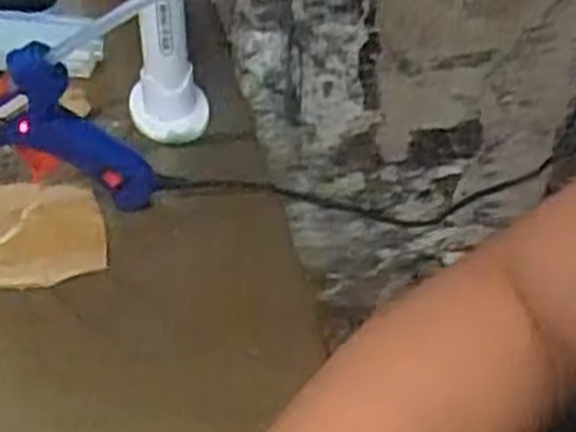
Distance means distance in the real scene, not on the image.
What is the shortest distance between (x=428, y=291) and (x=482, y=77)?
0.863ft

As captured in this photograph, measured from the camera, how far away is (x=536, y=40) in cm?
59.1

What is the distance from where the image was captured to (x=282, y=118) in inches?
26.11

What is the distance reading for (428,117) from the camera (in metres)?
0.610

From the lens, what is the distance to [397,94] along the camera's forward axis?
23.45 inches

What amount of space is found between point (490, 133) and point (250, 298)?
0.812ft

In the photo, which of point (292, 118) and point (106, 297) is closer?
point (106, 297)

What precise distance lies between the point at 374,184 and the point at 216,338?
9.11 inches

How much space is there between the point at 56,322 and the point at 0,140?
0.106 meters

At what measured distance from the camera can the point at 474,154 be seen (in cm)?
64.6

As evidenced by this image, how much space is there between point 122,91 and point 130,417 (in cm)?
26.8

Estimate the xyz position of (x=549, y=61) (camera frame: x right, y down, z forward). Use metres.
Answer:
(0.154, -0.091, 0.605)

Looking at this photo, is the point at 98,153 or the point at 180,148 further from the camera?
the point at 180,148

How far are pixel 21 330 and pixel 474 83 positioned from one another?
32.0cm

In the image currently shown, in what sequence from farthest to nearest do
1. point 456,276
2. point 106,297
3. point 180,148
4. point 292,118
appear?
point 292,118, point 180,148, point 106,297, point 456,276

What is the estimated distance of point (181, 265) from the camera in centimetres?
47.5

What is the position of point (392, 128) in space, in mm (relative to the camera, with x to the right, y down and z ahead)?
(64, -54, 610)

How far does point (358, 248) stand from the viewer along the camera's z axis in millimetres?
679

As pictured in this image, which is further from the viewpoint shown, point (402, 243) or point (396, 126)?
point (402, 243)

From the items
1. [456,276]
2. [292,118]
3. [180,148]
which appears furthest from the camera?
[292,118]

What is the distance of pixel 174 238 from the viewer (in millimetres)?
489

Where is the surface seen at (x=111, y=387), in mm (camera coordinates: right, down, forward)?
(-82, 80, 420)

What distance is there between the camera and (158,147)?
54.8 centimetres
